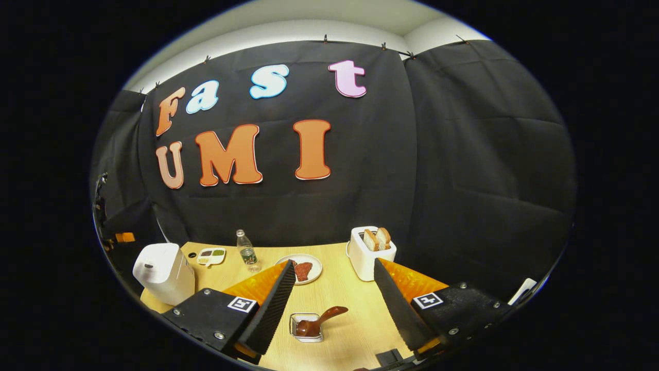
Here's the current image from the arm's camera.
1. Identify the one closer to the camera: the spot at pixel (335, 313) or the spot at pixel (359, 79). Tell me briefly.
The spot at pixel (335, 313), by the look of it.
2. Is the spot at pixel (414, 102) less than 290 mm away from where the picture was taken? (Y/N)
N
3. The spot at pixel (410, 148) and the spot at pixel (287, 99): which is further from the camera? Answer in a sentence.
The spot at pixel (410, 148) is deeper.
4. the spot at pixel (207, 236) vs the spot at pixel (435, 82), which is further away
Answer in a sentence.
The spot at pixel (207, 236) is farther.
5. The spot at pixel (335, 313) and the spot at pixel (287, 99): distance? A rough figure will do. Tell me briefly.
872 mm or so.
